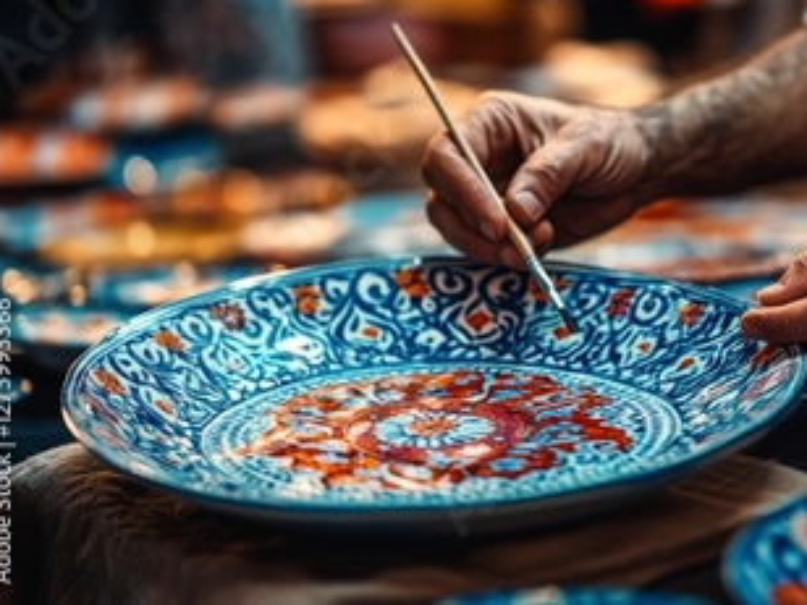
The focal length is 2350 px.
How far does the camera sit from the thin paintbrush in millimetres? Roughly 1231 mm
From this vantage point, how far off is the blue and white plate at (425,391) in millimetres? Roughly 1109 mm
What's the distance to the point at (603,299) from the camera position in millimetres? Roughly 1179 mm
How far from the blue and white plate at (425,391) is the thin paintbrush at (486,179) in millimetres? Roughly 162 mm
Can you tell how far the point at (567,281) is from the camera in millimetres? Roughly 1201 mm
